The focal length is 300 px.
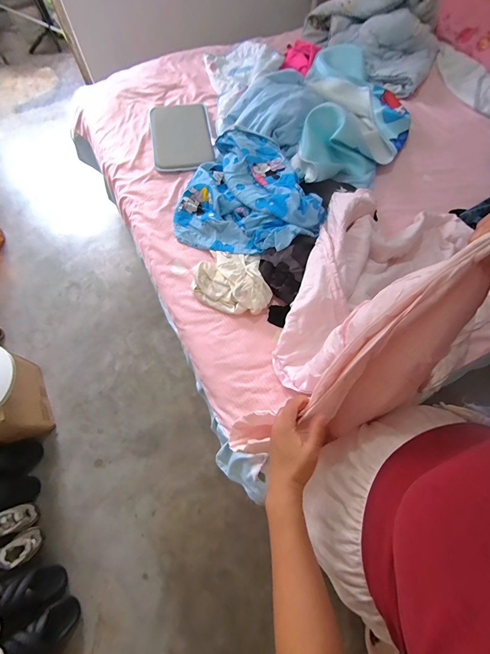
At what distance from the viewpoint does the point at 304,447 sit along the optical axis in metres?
0.39

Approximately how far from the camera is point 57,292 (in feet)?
5.08

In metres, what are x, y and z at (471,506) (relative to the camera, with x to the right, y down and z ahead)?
(0.155, 0.123, 0.205)

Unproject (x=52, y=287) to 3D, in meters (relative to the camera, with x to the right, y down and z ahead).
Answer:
(-1.003, -0.203, 1.560)

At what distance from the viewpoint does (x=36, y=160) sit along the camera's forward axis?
2106mm

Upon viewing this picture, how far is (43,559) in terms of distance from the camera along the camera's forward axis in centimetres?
106.9

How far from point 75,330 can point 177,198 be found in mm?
852

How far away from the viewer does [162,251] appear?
3.312 feet

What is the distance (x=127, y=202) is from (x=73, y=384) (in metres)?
0.84

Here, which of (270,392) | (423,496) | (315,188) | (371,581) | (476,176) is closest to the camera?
(423,496)

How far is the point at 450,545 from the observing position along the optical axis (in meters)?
0.20

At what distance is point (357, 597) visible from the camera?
0.36m

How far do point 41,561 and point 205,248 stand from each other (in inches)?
49.06

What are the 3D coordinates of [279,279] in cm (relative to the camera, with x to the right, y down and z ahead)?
(10.2, -13.8, 87.7)

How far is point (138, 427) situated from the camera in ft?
4.25

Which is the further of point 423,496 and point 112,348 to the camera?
point 112,348

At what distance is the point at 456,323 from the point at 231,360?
1.954 feet

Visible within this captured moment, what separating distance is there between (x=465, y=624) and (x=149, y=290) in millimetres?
1539

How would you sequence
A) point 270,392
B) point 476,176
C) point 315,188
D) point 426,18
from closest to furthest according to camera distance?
point 270,392
point 315,188
point 476,176
point 426,18

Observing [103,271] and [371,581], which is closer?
[371,581]

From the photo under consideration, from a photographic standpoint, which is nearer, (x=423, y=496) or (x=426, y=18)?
(x=423, y=496)

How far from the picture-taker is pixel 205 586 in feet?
3.49

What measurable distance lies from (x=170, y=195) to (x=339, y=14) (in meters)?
1.26
